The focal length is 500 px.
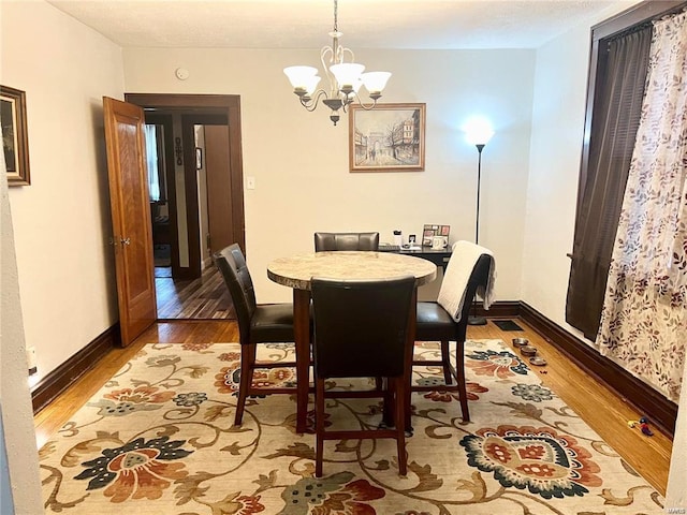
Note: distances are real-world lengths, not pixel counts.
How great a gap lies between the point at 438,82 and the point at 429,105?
0.71 ft

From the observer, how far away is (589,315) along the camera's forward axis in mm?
3408

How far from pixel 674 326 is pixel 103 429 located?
3.08 m

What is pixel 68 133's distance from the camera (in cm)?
338

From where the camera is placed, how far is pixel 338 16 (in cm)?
339

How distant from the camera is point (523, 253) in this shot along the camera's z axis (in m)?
4.67

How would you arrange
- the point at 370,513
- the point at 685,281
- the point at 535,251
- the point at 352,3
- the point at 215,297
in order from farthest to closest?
the point at 215,297 → the point at 535,251 → the point at 352,3 → the point at 685,281 → the point at 370,513

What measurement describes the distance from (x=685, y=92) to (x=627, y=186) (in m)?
0.60

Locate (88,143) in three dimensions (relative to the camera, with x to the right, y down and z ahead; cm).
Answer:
(-189, -85, 369)

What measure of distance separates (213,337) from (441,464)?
2.49 meters

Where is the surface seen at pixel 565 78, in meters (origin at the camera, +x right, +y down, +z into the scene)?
(1.72, -1.39, 3.87)

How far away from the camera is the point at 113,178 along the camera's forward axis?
12.2 feet

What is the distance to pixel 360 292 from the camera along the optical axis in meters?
2.07

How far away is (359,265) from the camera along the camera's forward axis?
9.19 ft

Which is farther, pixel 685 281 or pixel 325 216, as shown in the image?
pixel 325 216

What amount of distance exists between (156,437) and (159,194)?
582 cm

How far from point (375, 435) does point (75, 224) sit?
2567 millimetres

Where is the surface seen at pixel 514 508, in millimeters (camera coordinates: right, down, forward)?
(711, 1041, 2066)

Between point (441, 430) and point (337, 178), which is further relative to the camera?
point (337, 178)

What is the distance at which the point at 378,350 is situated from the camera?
2211mm

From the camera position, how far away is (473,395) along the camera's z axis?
310cm

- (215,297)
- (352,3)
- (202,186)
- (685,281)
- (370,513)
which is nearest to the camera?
(370,513)

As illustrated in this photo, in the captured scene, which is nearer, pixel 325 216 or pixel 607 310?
pixel 607 310
